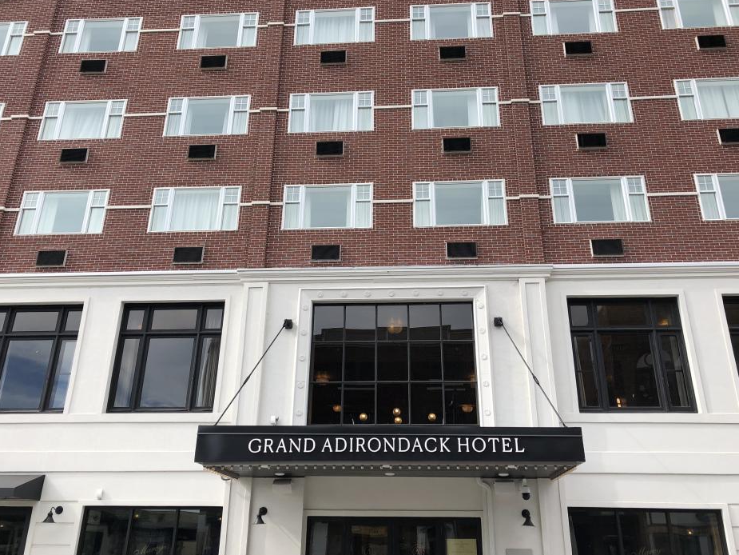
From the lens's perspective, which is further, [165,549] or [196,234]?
[196,234]

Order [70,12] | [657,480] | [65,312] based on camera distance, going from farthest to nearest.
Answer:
[70,12] → [65,312] → [657,480]

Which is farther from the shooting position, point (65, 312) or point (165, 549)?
point (65, 312)

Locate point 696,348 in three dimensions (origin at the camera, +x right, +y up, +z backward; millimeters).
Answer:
(6810, -1474, -12397)

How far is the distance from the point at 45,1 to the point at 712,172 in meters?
18.8

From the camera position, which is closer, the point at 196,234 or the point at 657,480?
the point at 657,480

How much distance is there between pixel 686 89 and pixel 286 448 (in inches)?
511

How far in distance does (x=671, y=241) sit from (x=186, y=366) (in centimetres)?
1127

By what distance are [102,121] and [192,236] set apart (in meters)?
4.50

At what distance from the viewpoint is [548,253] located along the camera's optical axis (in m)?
13.5

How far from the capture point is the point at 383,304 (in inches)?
530

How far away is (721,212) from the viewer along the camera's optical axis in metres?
13.7

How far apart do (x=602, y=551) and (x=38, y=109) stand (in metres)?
17.2

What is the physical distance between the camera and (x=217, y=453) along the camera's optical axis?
10.2 metres

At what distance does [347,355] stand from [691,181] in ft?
29.5

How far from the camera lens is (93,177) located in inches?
596

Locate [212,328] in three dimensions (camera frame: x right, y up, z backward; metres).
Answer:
(-3.56, -1.15, -13.57)

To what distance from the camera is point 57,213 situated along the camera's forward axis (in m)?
14.9

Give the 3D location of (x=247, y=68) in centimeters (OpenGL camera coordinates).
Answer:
(-332, 568, -1622)

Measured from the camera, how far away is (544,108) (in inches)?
595

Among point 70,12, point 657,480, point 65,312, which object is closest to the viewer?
point 657,480

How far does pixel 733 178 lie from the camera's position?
14021 millimetres

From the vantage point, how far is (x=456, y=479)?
11.9 meters
